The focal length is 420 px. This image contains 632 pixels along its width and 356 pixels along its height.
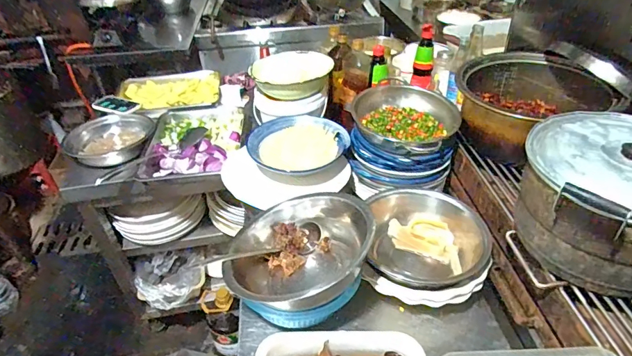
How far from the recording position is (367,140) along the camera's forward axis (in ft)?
3.39

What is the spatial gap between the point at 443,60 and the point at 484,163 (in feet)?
1.79

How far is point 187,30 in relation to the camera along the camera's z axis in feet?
8.23

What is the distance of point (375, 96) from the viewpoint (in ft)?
3.62

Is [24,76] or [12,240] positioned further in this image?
[24,76]

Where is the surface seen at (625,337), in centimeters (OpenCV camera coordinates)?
(47.0, 24.2, 63.5)

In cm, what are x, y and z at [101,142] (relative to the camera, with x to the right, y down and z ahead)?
(-68.0, -11.3, 132.2)

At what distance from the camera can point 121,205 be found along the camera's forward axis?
130.6 centimetres

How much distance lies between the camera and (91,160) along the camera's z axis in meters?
1.24

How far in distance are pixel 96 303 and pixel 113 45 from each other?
1.33 m

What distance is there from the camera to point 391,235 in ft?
3.13

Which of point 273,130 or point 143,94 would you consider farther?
point 143,94

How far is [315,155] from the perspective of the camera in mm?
1020

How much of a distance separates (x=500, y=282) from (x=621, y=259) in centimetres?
25.5

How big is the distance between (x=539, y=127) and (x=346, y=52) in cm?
67.7

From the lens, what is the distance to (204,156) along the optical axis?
1.22 metres

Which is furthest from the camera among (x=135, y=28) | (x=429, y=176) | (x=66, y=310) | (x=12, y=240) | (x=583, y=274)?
(x=135, y=28)

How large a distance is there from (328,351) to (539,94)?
879 mm

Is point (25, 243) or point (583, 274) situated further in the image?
point (25, 243)

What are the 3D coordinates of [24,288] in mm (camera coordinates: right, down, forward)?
(-1422, 537, 2041)

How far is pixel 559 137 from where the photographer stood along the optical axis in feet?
2.27

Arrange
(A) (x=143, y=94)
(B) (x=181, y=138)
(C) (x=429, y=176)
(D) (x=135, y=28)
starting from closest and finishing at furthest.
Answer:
(C) (x=429, y=176), (B) (x=181, y=138), (A) (x=143, y=94), (D) (x=135, y=28)

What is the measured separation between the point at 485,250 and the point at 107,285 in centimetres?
153.6
